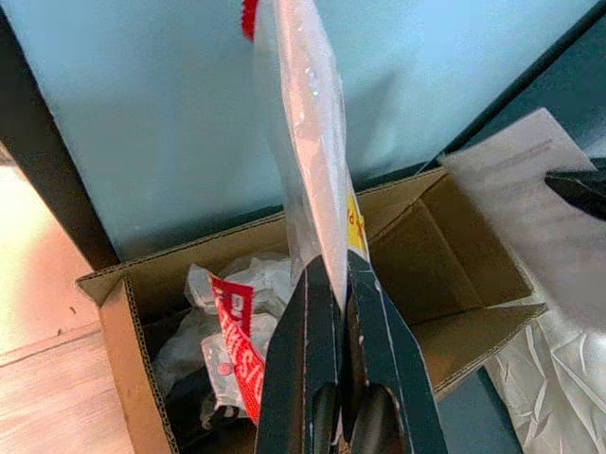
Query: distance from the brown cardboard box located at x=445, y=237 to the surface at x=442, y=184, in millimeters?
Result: around 73 mm
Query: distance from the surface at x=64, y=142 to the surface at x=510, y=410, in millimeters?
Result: around 730 mm
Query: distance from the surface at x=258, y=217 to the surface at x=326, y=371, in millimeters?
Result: around 345 mm
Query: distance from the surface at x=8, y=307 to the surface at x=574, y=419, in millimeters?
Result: around 869 mm
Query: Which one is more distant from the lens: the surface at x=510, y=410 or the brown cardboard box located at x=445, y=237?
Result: the surface at x=510, y=410
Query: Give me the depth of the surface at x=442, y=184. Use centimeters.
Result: around 48.0 cm
